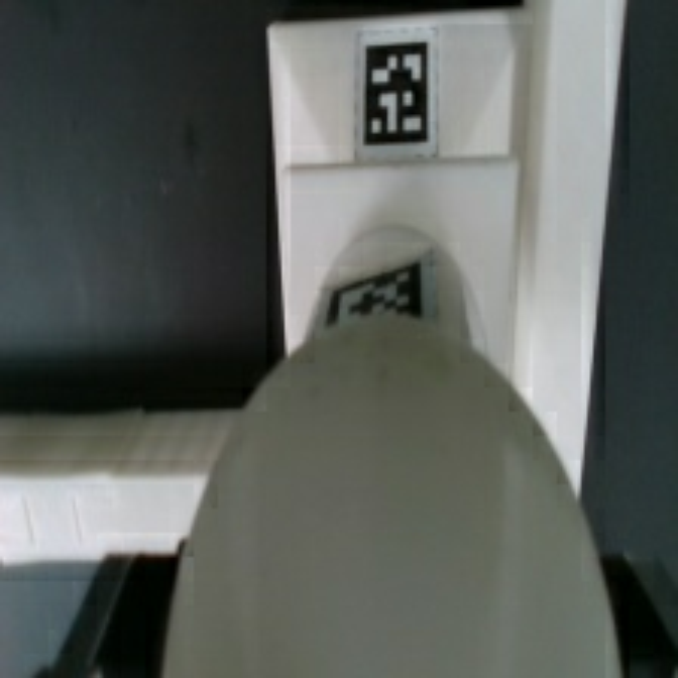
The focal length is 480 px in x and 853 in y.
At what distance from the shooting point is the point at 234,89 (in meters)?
0.177

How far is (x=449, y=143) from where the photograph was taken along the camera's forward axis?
153 millimetres

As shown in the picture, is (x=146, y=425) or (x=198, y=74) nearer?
(x=198, y=74)

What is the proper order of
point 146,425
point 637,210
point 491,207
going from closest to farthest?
point 491,207
point 637,210
point 146,425

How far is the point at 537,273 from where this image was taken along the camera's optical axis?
0.153 meters

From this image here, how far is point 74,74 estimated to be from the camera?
0.179 metres

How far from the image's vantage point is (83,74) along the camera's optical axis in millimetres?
179

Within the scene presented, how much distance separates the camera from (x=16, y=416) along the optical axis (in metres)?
0.213

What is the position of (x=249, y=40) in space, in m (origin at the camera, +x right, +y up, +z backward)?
(-0.034, 0.059, -0.172)

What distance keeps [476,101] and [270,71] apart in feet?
0.226

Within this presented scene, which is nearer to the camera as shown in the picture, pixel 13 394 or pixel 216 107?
pixel 216 107

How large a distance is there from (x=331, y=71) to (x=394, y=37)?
2.2 cm

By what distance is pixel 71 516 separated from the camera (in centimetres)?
18.6

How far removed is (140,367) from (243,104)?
8.0 cm

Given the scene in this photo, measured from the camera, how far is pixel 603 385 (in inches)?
7.53

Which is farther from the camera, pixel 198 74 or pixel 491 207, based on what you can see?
pixel 198 74

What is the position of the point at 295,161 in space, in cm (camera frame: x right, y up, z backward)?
(-1.7, 3.3, -16.4)

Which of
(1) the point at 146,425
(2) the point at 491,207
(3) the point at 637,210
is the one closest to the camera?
(2) the point at 491,207

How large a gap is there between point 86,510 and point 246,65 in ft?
0.373

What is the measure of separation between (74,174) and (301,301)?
0.119 m

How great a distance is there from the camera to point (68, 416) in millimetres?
214

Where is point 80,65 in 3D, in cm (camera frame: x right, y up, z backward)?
(-9.8, 5.6, -17.9)

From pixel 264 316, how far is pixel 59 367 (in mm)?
93
